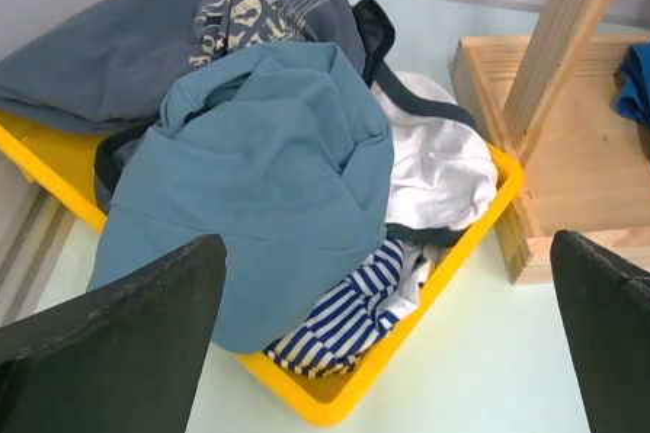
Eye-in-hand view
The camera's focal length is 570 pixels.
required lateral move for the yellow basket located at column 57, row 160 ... Left.
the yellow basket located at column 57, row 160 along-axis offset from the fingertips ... 8.1 in.
